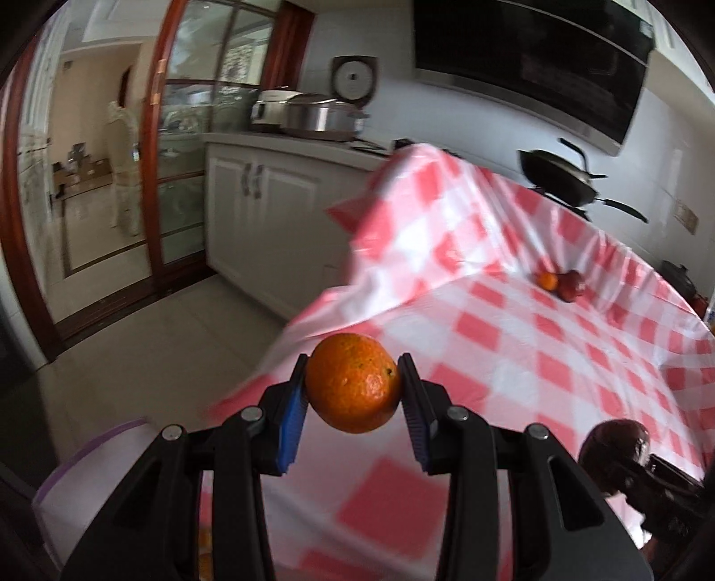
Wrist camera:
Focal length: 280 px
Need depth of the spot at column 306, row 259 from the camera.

921 mm.

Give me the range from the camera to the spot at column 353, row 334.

111 mm.

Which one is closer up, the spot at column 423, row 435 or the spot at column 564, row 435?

The spot at column 423, row 435.

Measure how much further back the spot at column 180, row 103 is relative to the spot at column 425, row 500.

755 mm.

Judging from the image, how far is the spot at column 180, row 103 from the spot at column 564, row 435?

1661 mm.

